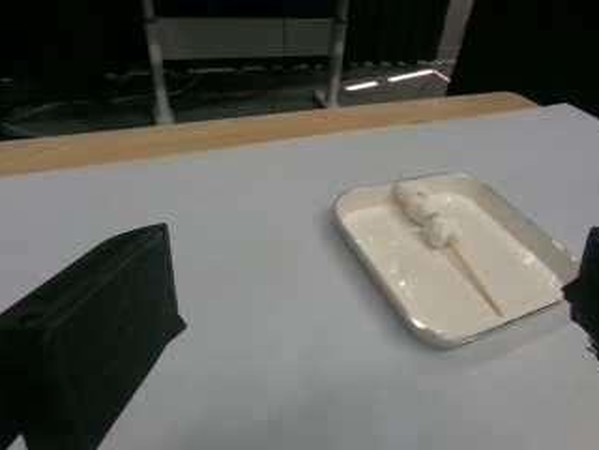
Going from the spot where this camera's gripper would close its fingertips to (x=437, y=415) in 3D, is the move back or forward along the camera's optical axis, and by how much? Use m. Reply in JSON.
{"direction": "forward", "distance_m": 0.096}

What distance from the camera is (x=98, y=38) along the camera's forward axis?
151.5cm

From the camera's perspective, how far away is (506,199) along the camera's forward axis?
0.366 m

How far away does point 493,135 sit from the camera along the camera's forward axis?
46.3 cm

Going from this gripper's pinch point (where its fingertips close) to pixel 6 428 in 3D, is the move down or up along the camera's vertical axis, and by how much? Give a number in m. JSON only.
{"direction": "down", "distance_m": 0.020}

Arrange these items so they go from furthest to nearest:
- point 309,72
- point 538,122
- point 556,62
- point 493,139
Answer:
1. point 309,72
2. point 556,62
3. point 538,122
4. point 493,139

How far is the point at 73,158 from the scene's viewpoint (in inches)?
15.68

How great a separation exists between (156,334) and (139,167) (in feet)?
1.009

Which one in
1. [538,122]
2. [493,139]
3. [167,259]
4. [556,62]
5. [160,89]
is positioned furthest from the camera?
[160,89]

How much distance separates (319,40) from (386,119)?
1365mm

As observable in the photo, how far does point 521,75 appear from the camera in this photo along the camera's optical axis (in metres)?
1.062

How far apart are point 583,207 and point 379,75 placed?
7.316 feet

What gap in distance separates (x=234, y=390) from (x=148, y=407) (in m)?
0.042

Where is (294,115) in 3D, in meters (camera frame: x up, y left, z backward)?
(0.136, 0.005, -0.507)

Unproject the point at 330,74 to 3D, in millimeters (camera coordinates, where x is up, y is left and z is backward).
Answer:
(684, -143, -1838)

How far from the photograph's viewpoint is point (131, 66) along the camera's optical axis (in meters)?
1.718

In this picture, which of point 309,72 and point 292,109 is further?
point 309,72

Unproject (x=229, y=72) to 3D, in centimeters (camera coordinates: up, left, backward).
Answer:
(79.0, 35.8, -213.8)

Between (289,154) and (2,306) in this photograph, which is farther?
(289,154)

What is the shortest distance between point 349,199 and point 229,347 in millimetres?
150

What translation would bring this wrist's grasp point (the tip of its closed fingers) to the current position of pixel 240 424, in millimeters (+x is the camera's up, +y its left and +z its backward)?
(-90, 48, -89)

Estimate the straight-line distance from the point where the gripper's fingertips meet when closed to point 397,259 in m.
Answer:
0.190

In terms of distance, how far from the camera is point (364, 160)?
0.400 metres

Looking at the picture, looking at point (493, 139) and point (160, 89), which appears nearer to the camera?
point (493, 139)

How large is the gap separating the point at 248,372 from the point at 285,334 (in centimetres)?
3.1

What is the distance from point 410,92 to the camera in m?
2.247

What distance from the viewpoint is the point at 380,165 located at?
1.291 feet
